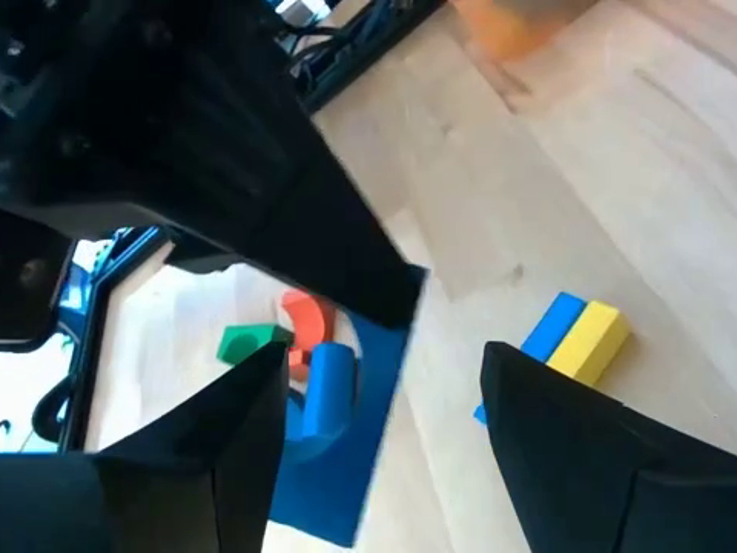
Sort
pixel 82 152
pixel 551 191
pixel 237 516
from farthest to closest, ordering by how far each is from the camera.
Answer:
pixel 551 191 → pixel 82 152 → pixel 237 516

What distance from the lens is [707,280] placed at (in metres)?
0.239

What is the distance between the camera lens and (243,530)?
0.230 feet

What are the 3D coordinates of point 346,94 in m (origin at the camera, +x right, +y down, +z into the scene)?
(-0.024, -0.188, 0.515)

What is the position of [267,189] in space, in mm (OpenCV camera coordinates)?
(-21, -18, 100)

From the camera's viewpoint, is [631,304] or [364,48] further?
[364,48]

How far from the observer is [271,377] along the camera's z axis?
84 mm

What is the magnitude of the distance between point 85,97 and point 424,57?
42.5 cm

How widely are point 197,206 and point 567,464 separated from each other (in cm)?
7.9

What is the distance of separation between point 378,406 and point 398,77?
0.417 meters

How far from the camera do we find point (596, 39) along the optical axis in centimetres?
34.8

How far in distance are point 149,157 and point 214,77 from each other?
2.1cm

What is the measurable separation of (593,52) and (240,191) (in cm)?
32.7

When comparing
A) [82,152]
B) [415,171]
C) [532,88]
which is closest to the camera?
[82,152]

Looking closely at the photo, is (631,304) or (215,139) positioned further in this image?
(631,304)

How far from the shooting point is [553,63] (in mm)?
360

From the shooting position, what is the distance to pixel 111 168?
0.093 m

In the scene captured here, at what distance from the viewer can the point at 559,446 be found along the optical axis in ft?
0.248

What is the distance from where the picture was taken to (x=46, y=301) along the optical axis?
144mm

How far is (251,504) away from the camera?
0.243 feet

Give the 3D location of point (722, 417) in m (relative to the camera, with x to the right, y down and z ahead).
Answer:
(0.142, 0.057, 0.212)

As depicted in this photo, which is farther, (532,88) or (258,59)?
(532,88)

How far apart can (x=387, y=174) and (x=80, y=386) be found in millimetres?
430
